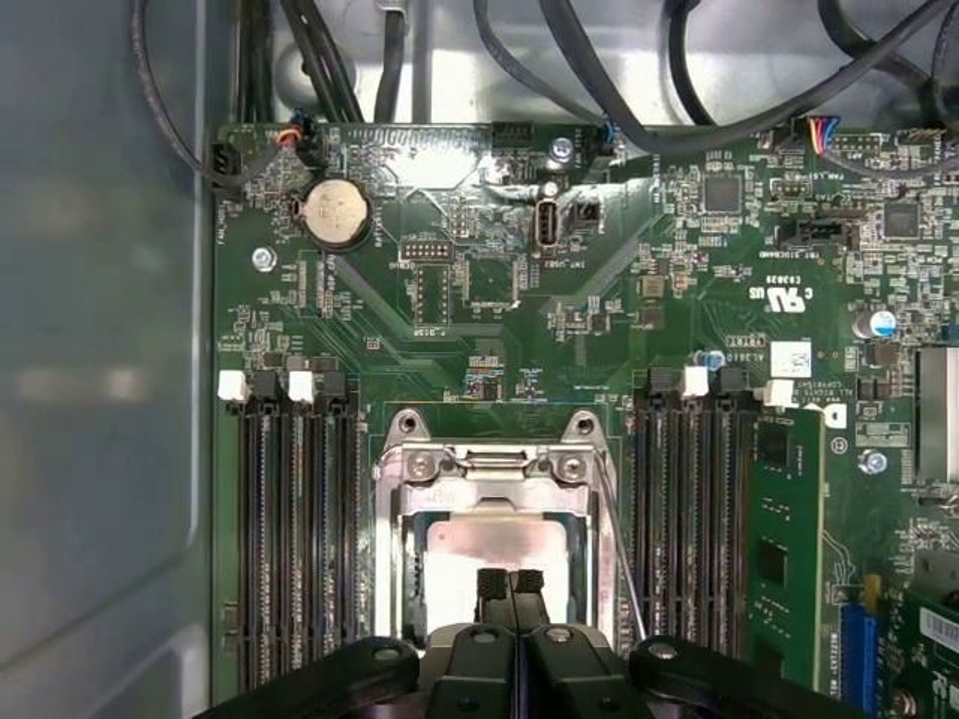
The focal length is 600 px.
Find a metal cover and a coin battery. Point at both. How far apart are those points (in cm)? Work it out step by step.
Metal cover: at (487, 469), depth ≈ 18.3 cm
Coin battery: at (337, 214), depth ≈ 18.3 cm
Offset in the image plane ≈ 9.1 cm
Depth offset = 18.3 - 18.3 = 0.0 cm
Distance = √(offset in the image plane² + depth offset²) = √(9.1² + 0.0²) = 9.1 cm
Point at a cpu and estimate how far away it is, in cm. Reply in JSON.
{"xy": [457, 547], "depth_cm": 18.1}
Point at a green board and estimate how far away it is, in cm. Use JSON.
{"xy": [495, 286], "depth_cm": 18.9}
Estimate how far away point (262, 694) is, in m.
0.09
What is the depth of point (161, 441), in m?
0.16
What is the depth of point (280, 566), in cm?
18.6
